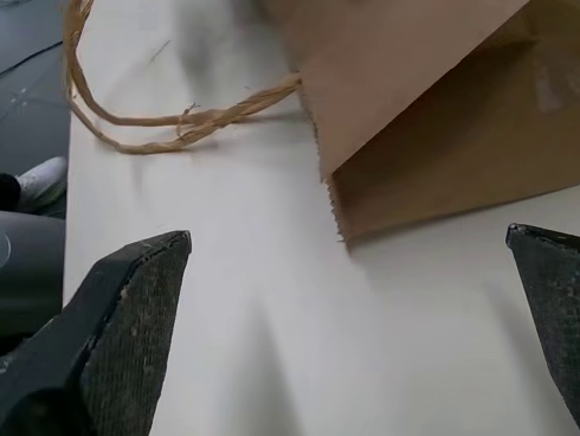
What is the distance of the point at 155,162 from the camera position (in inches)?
7.51

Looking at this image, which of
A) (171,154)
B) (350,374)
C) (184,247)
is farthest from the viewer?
(171,154)

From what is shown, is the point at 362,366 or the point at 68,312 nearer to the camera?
the point at 68,312

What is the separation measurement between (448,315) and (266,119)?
0.104 meters

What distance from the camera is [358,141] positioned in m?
0.132

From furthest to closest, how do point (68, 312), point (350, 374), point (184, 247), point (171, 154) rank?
point (171, 154), point (350, 374), point (184, 247), point (68, 312)

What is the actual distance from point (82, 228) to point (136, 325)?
12.1cm

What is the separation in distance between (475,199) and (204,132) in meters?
0.109

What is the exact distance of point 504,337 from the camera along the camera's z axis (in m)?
0.132

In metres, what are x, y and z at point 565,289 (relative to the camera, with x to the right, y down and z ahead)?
(0.048, 0.013, 0.080)

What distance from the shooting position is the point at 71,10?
17.5 cm

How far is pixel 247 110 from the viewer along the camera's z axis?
192 mm

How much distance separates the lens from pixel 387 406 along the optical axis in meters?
0.129

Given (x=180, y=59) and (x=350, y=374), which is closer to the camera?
(x=350, y=374)

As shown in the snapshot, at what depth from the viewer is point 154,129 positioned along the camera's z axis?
209mm

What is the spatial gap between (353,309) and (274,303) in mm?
26

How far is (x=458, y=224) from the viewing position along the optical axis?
0.152m

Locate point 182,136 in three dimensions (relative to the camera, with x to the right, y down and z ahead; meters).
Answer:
(-0.044, -0.034, 0.195)

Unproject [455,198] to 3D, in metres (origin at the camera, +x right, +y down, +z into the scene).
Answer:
(0.056, -0.007, 0.157)

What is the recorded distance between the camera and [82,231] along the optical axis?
18.0 cm

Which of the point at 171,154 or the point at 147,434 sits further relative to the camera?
the point at 171,154

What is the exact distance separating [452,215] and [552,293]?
7.3 cm

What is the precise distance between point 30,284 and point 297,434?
27.7 cm
